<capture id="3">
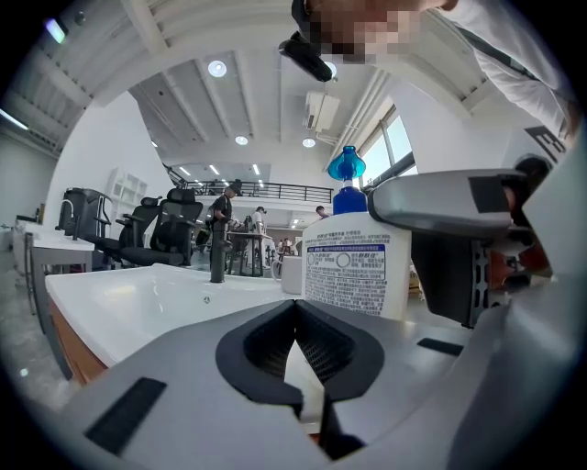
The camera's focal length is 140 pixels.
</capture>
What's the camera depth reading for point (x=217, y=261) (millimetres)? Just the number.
380
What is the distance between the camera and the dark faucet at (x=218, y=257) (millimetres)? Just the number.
382
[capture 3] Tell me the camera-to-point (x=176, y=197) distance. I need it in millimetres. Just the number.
1253
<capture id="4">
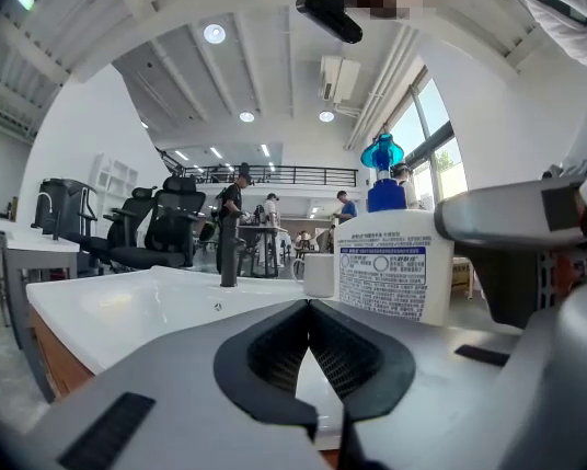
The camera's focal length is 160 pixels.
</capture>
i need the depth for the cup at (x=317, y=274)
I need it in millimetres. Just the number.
363
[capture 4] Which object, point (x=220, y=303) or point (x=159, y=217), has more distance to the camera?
point (x=159, y=217)
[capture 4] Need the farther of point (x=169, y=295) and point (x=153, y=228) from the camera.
point (x=153, y=228)
